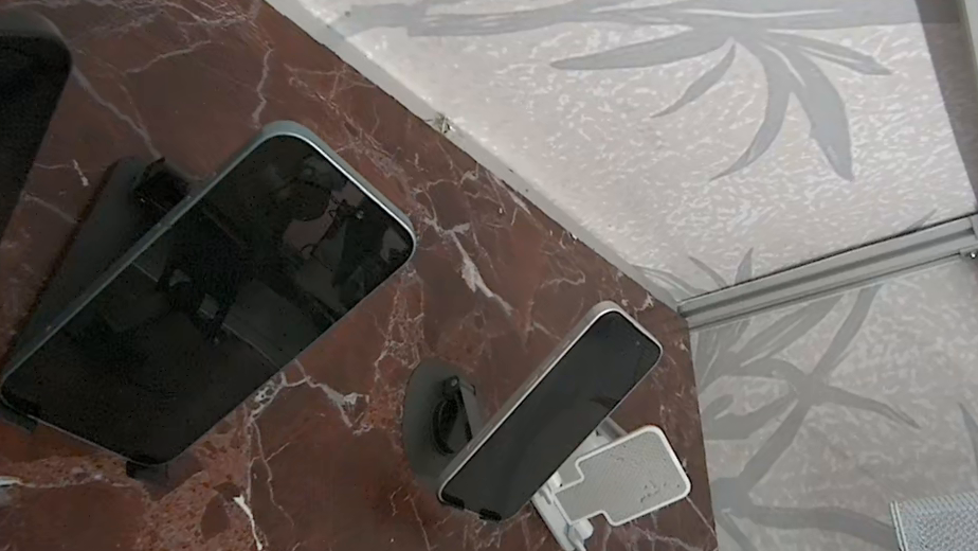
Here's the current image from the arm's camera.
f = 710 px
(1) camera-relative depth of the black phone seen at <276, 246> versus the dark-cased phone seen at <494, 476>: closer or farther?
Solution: closer
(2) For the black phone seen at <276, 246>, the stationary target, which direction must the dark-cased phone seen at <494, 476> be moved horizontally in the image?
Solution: left
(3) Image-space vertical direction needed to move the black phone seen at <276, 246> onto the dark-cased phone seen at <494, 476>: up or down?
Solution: down
